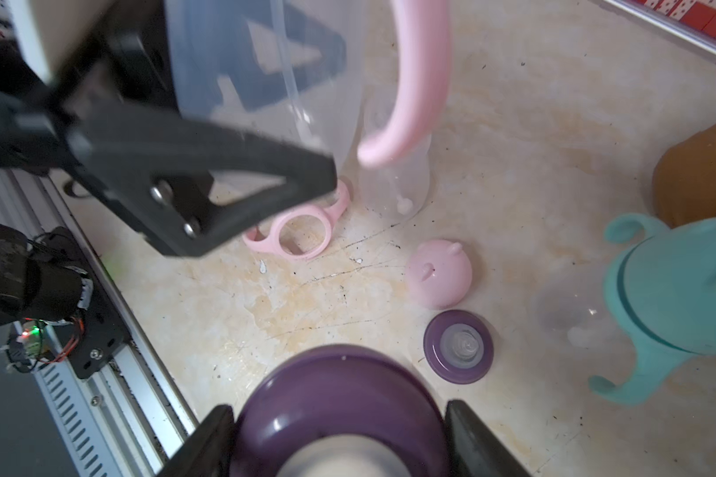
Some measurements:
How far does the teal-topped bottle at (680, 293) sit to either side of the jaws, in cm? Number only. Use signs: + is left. -18.1
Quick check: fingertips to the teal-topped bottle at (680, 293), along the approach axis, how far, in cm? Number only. 7.2
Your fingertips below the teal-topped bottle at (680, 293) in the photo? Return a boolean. True
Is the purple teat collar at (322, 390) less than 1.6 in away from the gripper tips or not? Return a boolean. True
